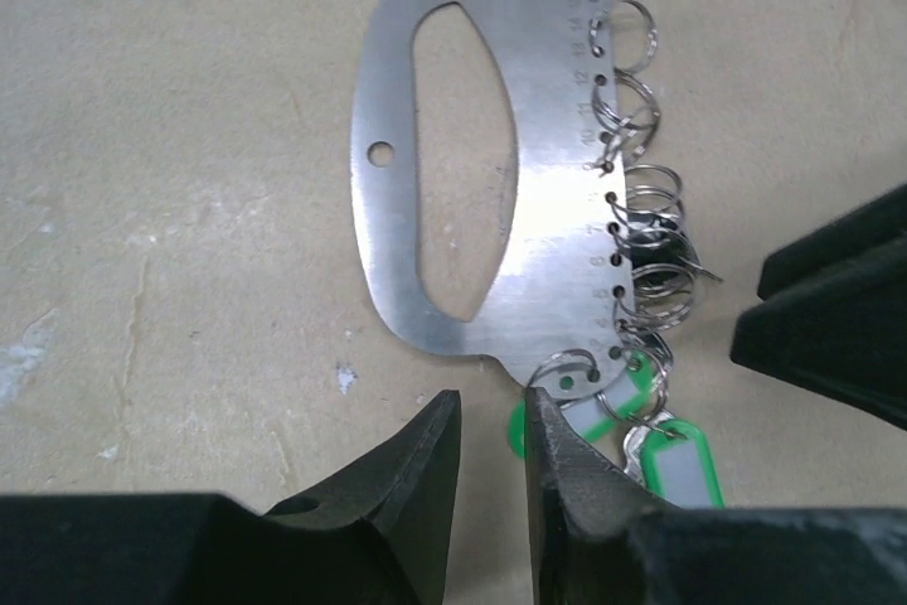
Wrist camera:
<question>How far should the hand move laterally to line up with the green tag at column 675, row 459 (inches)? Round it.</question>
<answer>Right 2 in.</answer>
